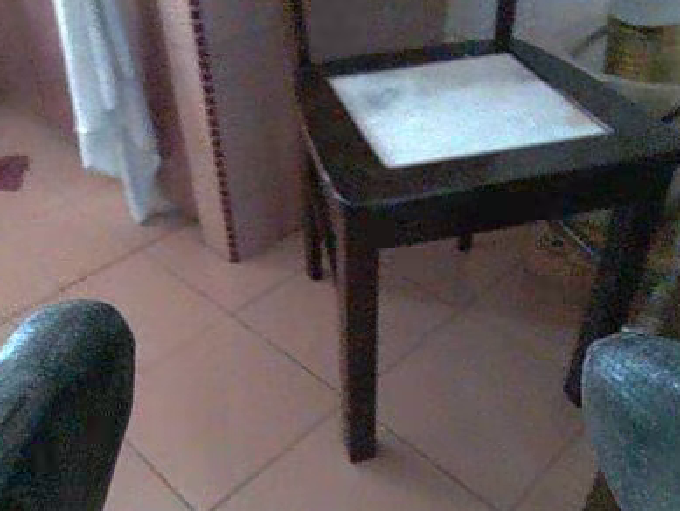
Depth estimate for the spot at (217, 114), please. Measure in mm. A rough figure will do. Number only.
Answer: 1124
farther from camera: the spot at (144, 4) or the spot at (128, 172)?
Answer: spot at (128, 172)
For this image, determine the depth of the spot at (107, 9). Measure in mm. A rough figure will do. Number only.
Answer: 1099
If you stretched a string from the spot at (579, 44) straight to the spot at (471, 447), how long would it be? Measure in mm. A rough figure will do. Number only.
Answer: 691
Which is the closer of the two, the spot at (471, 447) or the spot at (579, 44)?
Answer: spot at (471, 447)
